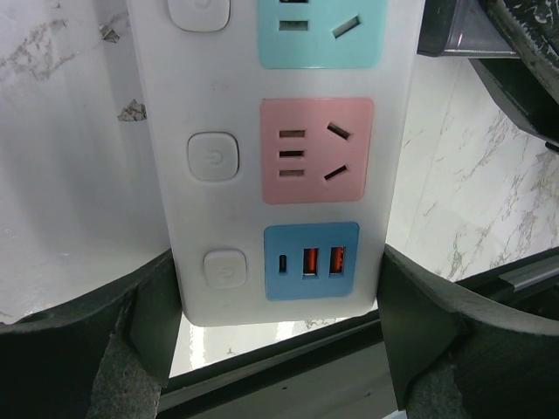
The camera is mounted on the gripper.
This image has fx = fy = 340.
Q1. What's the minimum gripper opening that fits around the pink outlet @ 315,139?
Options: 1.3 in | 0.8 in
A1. 1.3 in

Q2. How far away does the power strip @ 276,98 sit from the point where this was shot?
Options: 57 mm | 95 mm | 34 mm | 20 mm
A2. 95 mm

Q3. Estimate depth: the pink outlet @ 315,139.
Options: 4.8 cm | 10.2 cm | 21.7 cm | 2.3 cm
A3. 10.2 cm

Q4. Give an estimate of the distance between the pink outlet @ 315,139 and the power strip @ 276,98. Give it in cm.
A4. 1.7 cm

